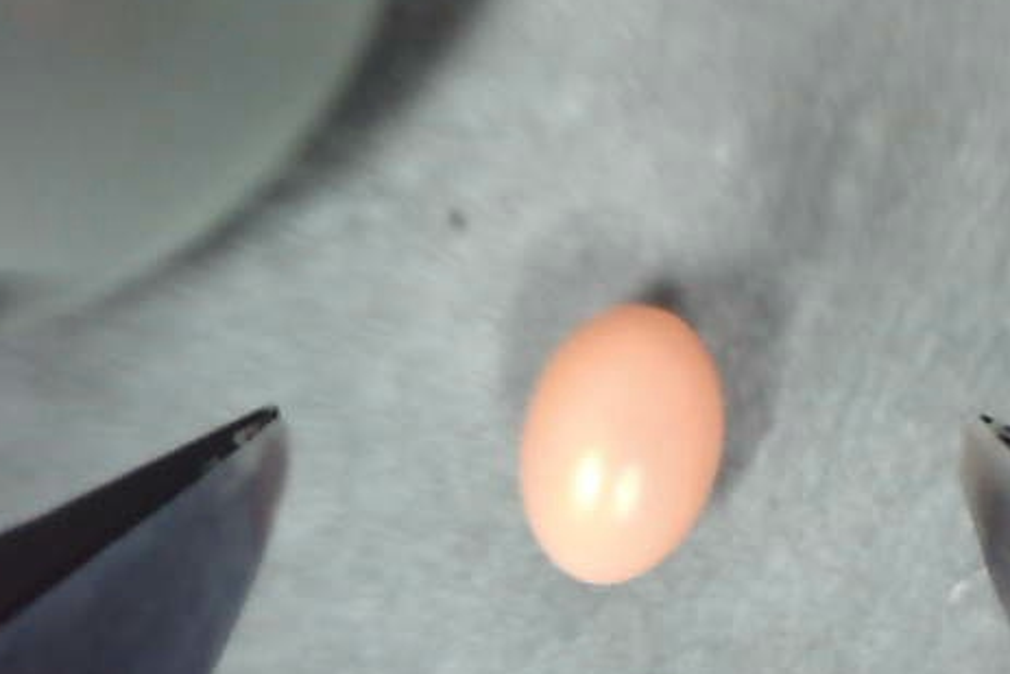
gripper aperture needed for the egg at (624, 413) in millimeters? approx. 42 millimeters
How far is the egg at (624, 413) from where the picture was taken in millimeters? approx. 200 millimeters
